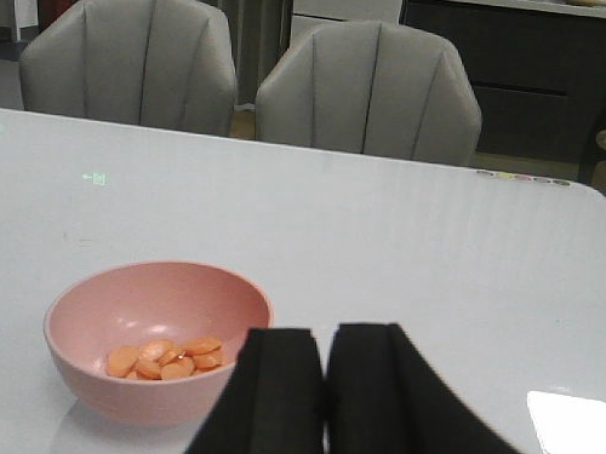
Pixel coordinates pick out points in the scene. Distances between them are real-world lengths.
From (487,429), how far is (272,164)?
2.508 ft

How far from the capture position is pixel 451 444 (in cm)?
8.1

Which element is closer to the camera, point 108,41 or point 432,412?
point 432,412

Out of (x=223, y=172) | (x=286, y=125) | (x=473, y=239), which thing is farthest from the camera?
(x=286, y=125)

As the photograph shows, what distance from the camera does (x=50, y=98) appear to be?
1324 millimetres

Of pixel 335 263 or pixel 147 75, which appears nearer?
pixel 335 263

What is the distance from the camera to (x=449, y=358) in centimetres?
45.9

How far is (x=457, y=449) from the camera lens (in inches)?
3.15

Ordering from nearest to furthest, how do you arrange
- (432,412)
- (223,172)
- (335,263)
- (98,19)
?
1. (432,412)
2. (335,263)
3. (223,172)
4. (98,19)

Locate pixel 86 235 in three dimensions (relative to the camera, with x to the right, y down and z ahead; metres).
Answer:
(-0.210, 0.008, 0.586)

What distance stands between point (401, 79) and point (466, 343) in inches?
35.95

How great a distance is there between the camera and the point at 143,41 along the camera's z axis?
4.530 ft

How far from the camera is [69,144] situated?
2.712ft

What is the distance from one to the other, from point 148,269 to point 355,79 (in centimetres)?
98.2

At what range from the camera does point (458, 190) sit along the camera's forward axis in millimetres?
815

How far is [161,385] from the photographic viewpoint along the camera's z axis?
31.4cm

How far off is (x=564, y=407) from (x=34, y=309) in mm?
394

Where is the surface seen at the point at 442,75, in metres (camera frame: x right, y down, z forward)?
(0.294, -0.318, 1.243)

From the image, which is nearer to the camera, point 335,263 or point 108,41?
point 335,263

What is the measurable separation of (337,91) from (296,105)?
0.350ft

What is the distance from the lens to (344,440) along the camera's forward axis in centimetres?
9.2

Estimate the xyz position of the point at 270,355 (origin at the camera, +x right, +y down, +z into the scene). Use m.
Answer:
(-0.006, 0.023, 0.109)

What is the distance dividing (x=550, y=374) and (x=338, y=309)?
17.0 centimetres
